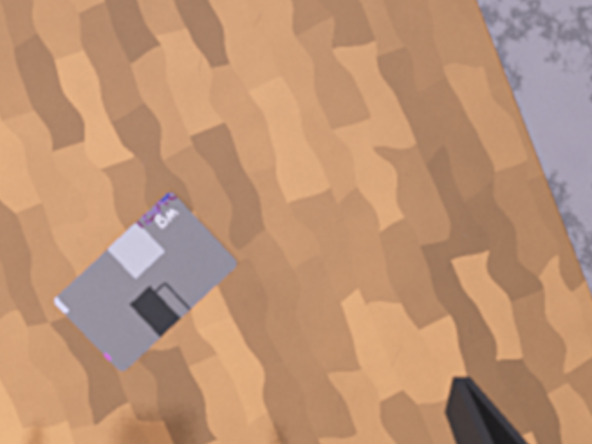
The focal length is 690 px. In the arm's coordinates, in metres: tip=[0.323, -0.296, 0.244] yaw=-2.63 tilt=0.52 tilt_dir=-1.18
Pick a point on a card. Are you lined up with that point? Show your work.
Card: at (145, 282)
Going straight down, the gripper lands at: (166, 276)
Offset right in the image ≈ -0.011 m
Offset up in the image ≈ -0.003 m
Image right, in the arm's axes = (cos(yaw), sin(yaw)) = (cos(-2.63), sin(-2.63)) = (-0.872, -0.490)
Image up, in the arm's axes = (-sin(yaw), cos(yaw)) = (0.490, -0.872)
Move = offset right · image right + offset up · image up = -0.011 · (-0.872, -0.490) + (-0.003) · (0.490, -0.872) = (0.008, 0.008) m
New position = tip + move = (0.323, -0.296) + (0.008, 0.008) = (0.331, -0.288) m
Length of the move = √(0.008² + 0.008²) = 0.011 m
Lined up (within 0.02 m)? 0.011 < 0.02, so yes
